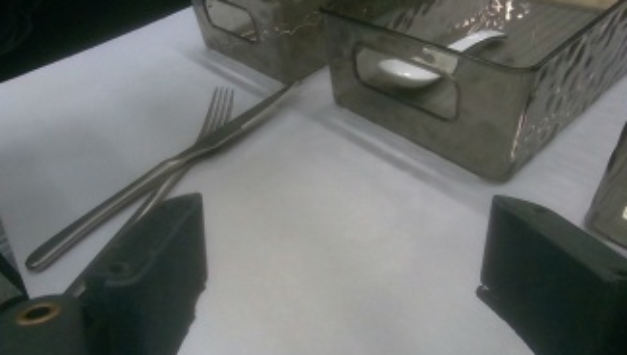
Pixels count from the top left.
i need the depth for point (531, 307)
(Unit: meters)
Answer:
0.085 m
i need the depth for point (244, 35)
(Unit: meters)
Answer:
0.378 m
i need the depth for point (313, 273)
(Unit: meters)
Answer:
0.223 m
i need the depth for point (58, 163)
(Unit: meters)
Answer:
0.332 m
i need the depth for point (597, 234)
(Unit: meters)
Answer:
0.214 m
